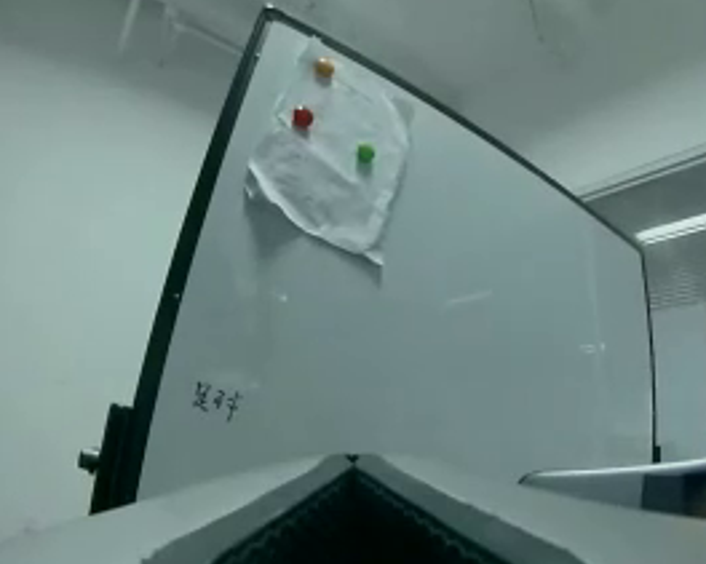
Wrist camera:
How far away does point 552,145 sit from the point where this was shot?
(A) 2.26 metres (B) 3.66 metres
A
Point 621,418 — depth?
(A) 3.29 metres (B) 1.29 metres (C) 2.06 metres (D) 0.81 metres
D
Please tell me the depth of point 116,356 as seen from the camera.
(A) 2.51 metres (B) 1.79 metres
B
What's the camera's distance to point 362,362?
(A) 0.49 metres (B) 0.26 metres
A
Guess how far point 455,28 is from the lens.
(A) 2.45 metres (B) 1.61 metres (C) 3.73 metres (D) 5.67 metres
A
